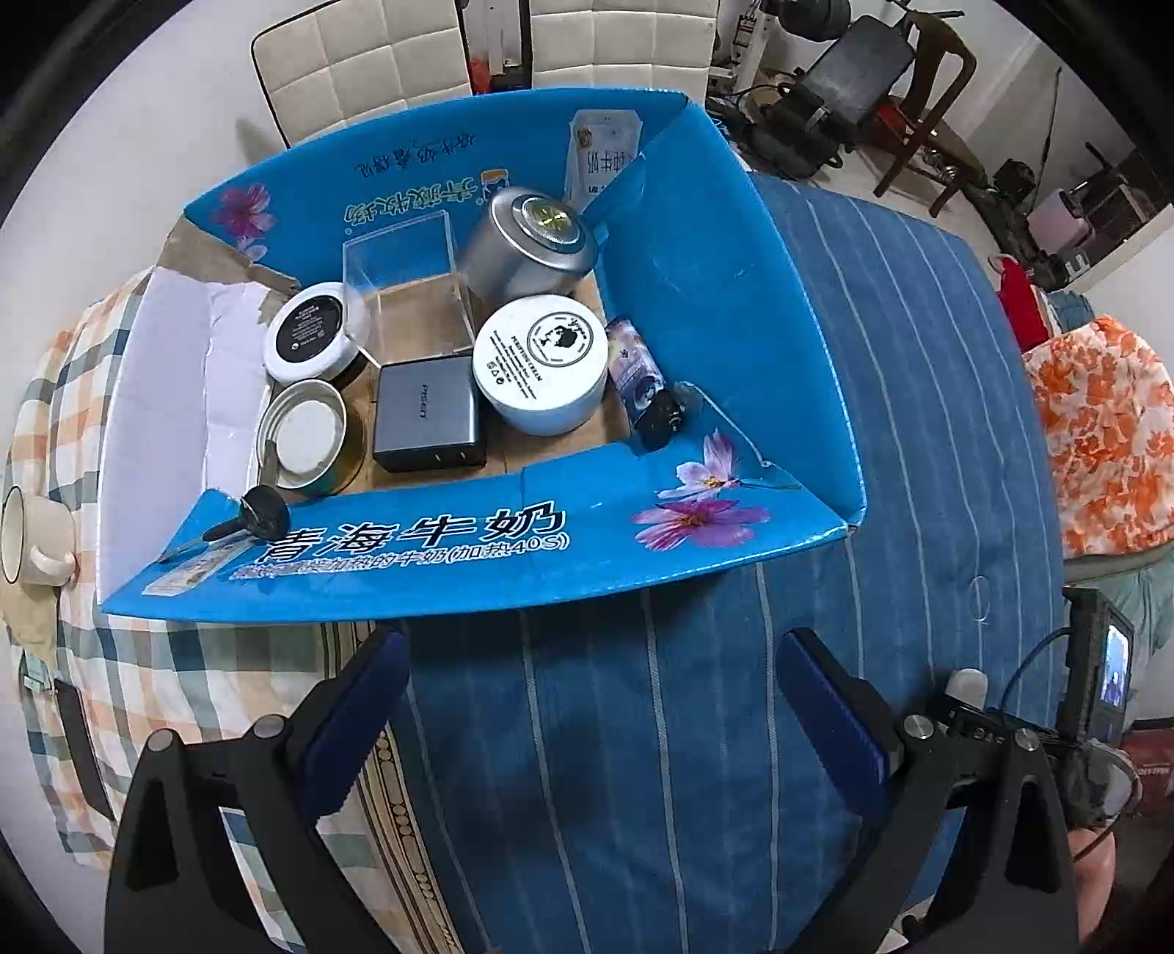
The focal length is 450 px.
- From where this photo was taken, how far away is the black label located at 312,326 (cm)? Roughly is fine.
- 22cm from the camera.
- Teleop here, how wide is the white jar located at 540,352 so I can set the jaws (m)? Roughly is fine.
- It measures about 0.06m.
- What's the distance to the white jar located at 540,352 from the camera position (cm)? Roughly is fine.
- Around 21cm.
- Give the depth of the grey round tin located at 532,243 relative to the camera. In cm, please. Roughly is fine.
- About 20cm.
